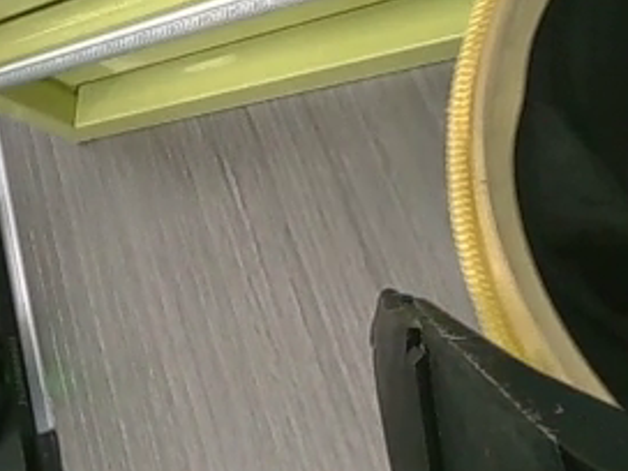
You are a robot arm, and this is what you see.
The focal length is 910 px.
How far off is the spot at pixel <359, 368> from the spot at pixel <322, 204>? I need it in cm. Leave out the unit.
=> 6.2
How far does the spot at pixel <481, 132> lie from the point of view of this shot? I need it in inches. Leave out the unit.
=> 7.2
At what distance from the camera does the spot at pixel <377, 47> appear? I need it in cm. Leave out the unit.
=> 31.4
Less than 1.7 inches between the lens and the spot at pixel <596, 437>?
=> No
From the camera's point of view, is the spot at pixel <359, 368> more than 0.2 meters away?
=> Yes
